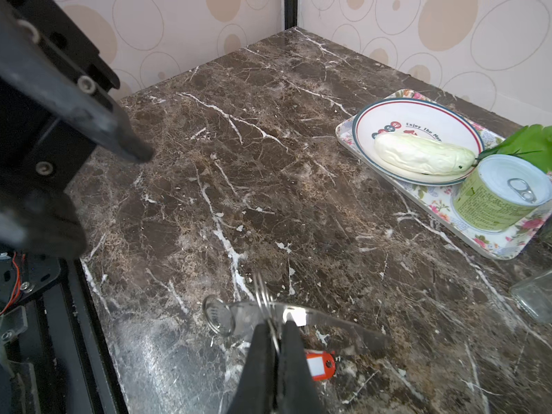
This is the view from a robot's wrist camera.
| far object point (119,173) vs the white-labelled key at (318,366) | point (119,173) |
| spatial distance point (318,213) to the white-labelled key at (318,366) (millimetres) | 176 |
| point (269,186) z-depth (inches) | 14.5 |
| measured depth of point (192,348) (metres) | 0.251 |
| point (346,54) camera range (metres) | 0.596 |
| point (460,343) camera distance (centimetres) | 24.3 |
